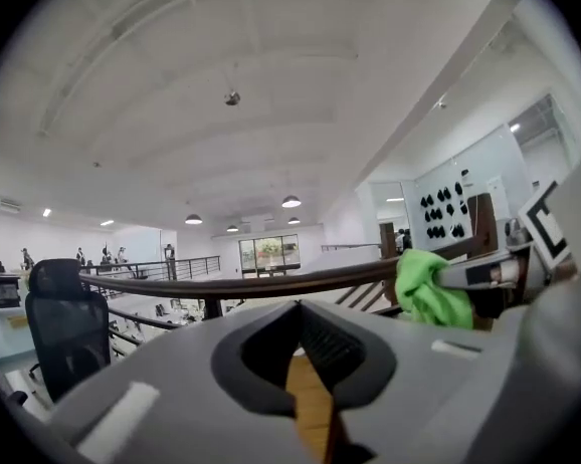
Query: Which object, the spot at pixel (291, 219) or the spot at pixel (423, 181), has more distance to the camera?
Result: the spot at pixel (291, 219)
Query: How far is the spot at pixel (423, 181) to the spot at pixel (238, 150) (meters)? No need to be exact.
Result: 4.4 meters
Query: Distance between the spot at pixel (391, 139) and the spot at pixel (298, 246) please
(in meters) No need to be exact.
Result: 5.7 meters
Query: I'd like the distance from the camera to the spot at pixel (298, 246). (in meters) No need to be exact.
Result: 6.7 meters
Query: Between the spot at pixel (262, 199) and the spot at pixel (238, 150), which is further from where the shot was taken?
Result: the spot at pixel (262, 199)
